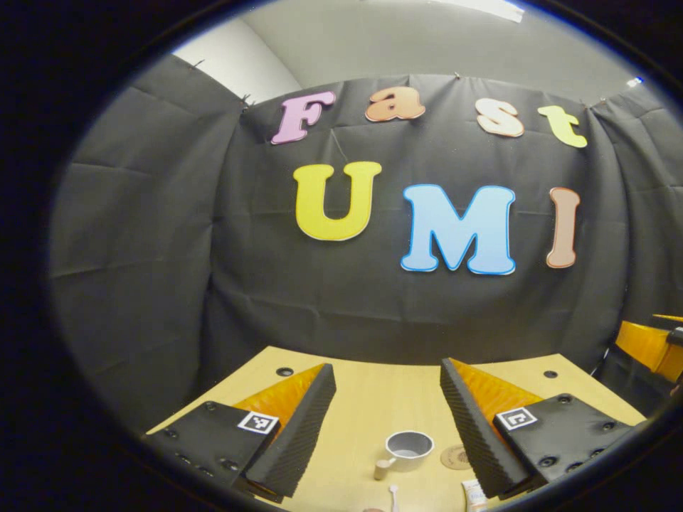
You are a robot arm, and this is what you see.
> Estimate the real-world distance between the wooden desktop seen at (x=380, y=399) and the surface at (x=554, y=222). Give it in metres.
0.862m
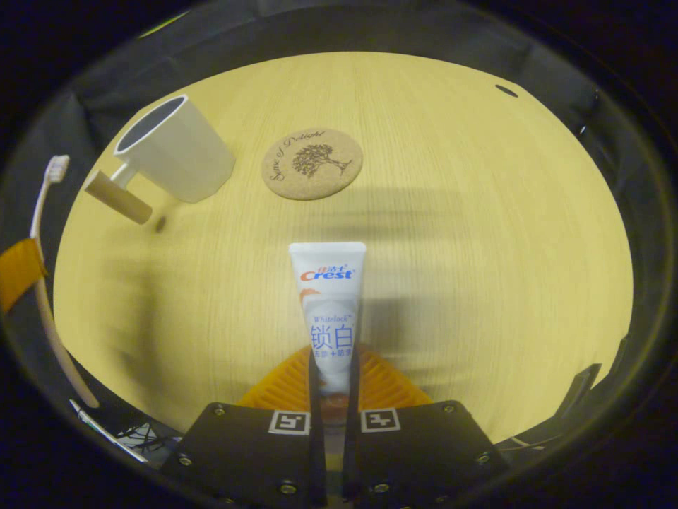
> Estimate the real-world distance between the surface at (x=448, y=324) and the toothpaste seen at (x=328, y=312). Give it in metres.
0.101m
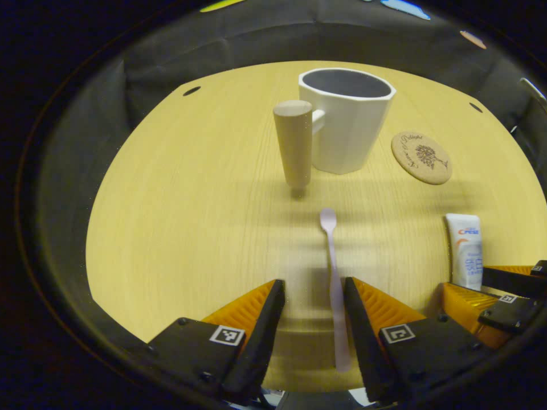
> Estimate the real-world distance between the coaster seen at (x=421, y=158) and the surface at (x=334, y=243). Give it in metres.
0.165m
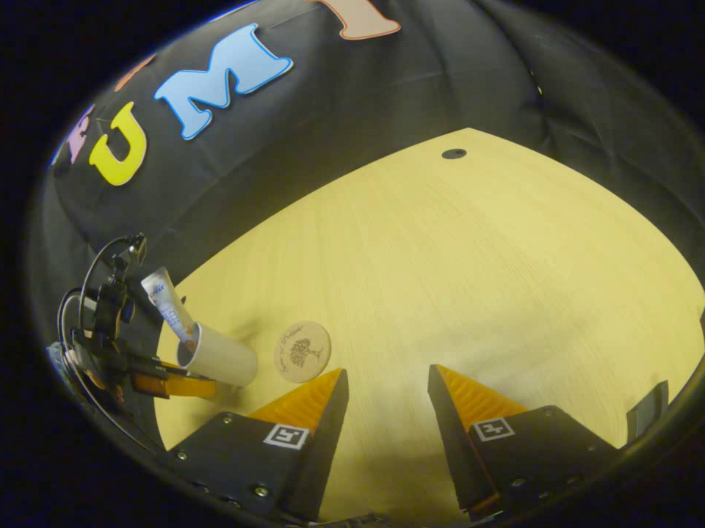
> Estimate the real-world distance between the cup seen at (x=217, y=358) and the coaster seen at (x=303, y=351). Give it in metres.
0.114m
